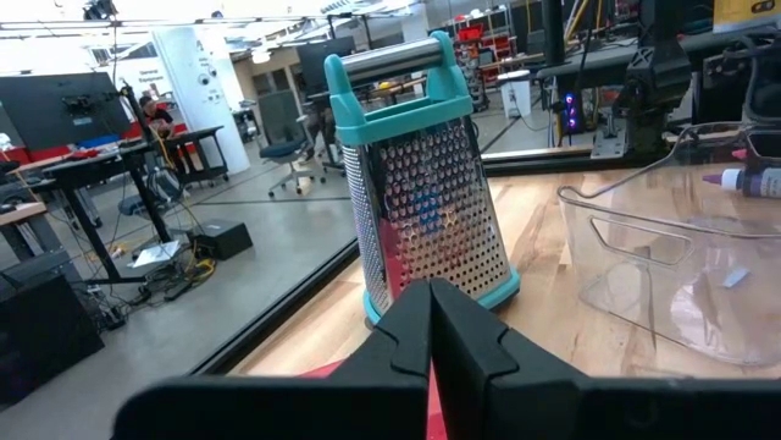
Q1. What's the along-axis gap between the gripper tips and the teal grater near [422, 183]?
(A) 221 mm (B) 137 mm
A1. A

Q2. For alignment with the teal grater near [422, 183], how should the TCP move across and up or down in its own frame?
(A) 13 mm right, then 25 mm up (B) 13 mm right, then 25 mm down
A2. B

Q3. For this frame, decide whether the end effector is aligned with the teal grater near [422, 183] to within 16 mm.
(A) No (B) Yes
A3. A

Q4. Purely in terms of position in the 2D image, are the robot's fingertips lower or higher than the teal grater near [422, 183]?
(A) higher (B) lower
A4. B

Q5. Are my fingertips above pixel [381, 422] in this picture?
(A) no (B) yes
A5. B

